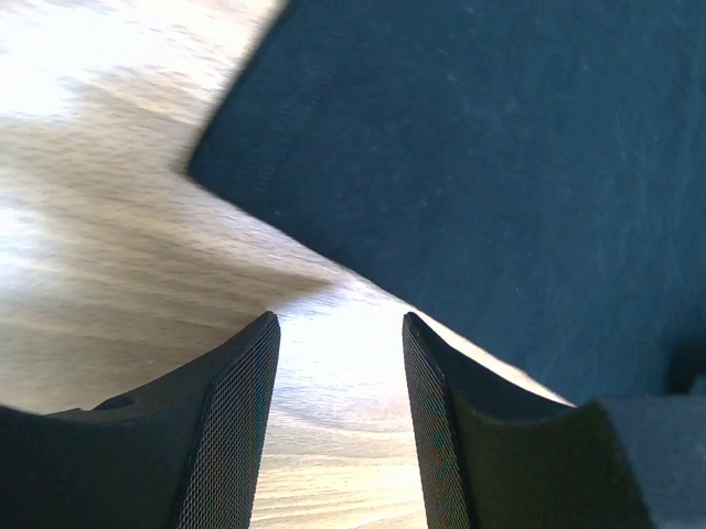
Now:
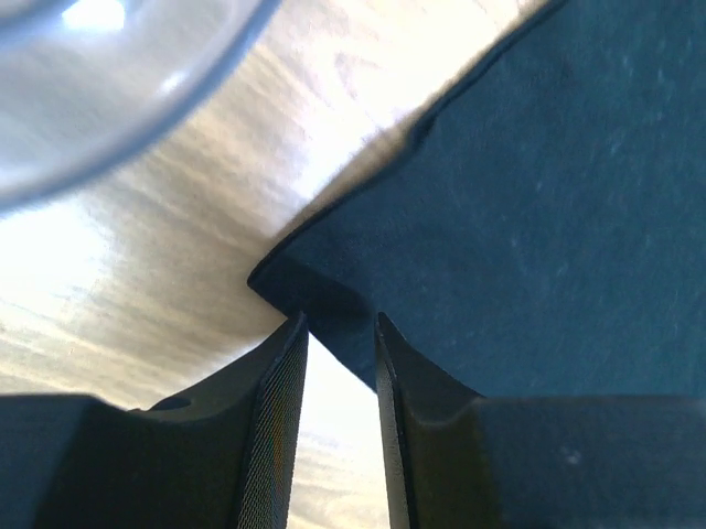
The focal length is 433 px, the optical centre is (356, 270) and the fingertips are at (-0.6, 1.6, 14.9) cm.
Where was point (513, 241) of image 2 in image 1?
[452, 77]
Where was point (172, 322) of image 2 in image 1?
[109, 218]
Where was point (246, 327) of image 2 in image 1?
[199, 215]
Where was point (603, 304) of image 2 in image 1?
[556, 138]
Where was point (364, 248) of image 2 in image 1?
[305, 106]
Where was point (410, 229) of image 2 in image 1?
[337, 75]
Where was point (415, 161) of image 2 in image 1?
out of view
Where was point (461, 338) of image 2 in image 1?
[431, 198]
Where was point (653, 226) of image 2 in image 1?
[586, 49]
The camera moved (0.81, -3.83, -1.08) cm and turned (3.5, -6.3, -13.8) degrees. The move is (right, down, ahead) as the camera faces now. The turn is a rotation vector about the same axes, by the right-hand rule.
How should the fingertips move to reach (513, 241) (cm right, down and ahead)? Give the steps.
Match in image 1: (452, 77)
Lens distortion: small
Without the rotation = (452, 77) rotated by (-3.5, 6.3, 13.8) degrees = (541, 136)
Shift in y = 136 − 241 = -105 px
Pixels from centre = 136 − 270 = -134 px
Depth = (focal length × move down − pixels from centre × move ahead) / shift = (433 × (-3.83) − (-134) × (-1.08)) / (-105) = (-1658.39 − 144.72) / (-105) = -1803.11 / (-105) = 17.2 cm
Right of the camera = (x − centre x) × depth / focal length = (513 − 356) × 17.2 / 433 = 6.2 cm
Down from the camera = (y − centre y) × depth / focal length = (241 − 270) × 17.2 / 433 = -1.2 cm
From the fingertips = (right, down, depth) − fingertips = (6.2, -1.2, 17.2) − (-0.6, 1.6, 14.9) = (6.8, -2.8, 2.3) cm
Between the fingers? no
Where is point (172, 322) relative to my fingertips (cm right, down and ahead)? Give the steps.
Match in image 1: (109, 218)
Lens distortion: small
Without the rotation = (109, 218) rotated by (-3.5, 6.3, 13.8) degrees = (185, 198)
Shift in y = 198 − 322 = -124 px
Pixels from centre = 198 − 270 = -72 px
Depth = (focal length × move down − pixels from centre × move ahead) / shift = (433 × (-3.83) − (-72) × (-1.08)) / (-124) = (-1658.39 − 77.76) / (-124) = -1736.15 / (-124) = 14.0 cm
Right of the camera = (x − centre x) × depth / focal length = (172 − 356) × 14.0 / 433 = -5.9 cm
Down from the camera = (y − centre y) × depth / focal length = (322 − 270) × 14.0 / 433 = 1.7 cm
From the fingertips = (right, down, depth) − fingertips = (-5.9, 1.7, 14.0) − (-0.6, 1.6, 14.9) = (-5.3, 0.1, -0.9) cm
Between the fingers? no
